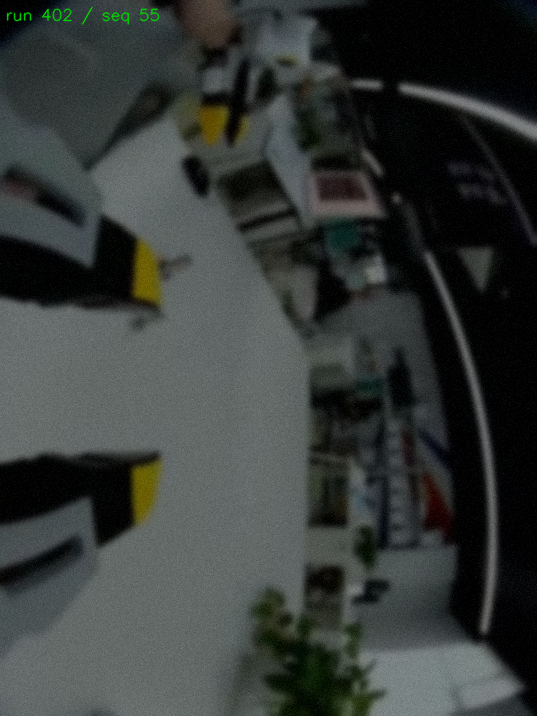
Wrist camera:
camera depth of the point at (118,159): 326 mm
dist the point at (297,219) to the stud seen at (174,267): 482 mm
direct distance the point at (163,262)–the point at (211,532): 478 mm
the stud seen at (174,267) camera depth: 406 mm
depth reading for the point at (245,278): 764 mm
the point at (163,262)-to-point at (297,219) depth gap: 329 mm
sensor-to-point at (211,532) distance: 445 mm
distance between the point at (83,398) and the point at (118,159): 373 mm
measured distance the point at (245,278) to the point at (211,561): 690 mm
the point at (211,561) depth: 419 mm
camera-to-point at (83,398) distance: 272 mm
